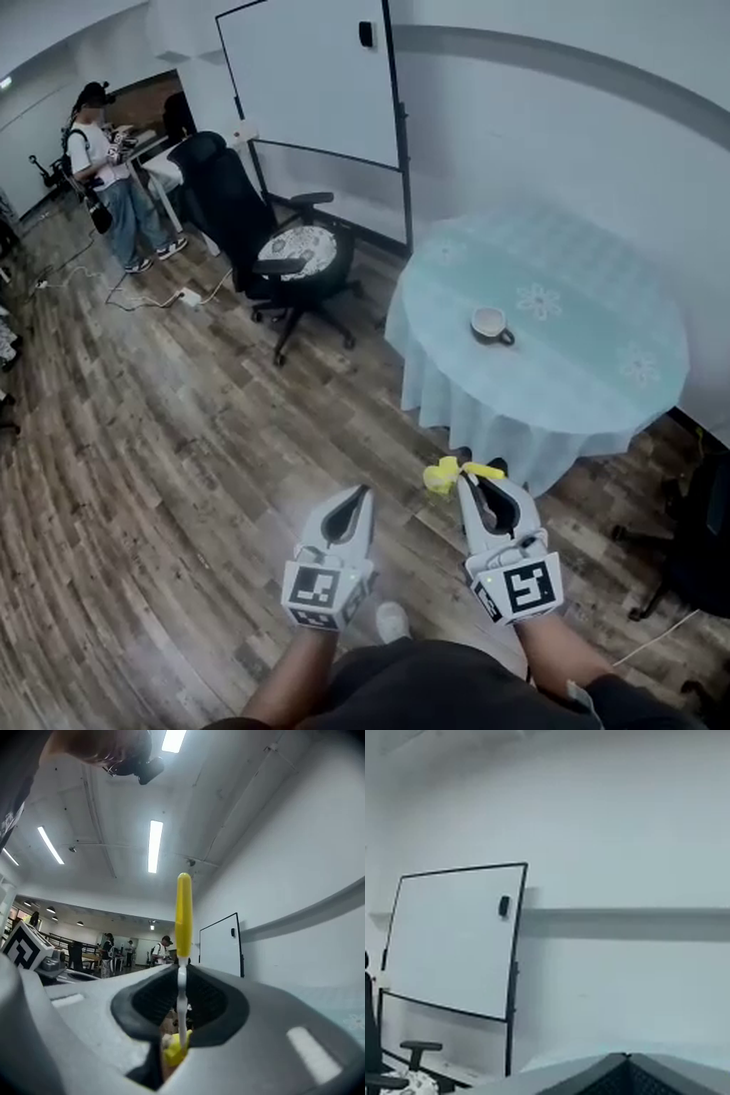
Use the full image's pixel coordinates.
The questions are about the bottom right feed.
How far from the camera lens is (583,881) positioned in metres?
1.59

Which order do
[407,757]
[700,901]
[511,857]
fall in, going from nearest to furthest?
[700,901] → [511,857] → [407,757]

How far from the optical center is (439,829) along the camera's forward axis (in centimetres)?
246.9

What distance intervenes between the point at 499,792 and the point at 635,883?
57.87 inches

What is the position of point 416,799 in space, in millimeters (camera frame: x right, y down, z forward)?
(-1499, -1238, 2881)

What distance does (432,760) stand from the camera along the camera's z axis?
112.45 inches

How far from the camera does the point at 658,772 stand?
60.94 inches

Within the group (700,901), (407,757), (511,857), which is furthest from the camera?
(407,757)

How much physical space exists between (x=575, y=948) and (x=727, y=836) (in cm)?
115.7

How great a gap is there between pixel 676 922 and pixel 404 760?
337.5 centimetres

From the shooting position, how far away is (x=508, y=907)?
5.287ft

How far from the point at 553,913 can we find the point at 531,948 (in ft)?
0.94

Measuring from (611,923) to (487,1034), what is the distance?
1190 millimetres

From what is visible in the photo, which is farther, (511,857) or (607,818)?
(511,857)

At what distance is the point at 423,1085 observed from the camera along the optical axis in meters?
1.30

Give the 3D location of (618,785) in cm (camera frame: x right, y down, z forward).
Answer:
(44.6, -87.8, 166.7)

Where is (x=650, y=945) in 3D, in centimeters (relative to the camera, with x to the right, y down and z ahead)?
(58.9, 19.0, 144.6)

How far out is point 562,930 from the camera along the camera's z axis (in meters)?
1.75

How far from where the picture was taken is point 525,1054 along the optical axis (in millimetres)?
1674

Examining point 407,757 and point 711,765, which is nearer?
point 711,765

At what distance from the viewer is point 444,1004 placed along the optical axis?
168.2 centimetres

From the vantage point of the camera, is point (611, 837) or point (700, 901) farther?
point (611, 837)

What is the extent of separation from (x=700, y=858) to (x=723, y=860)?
0.425ft
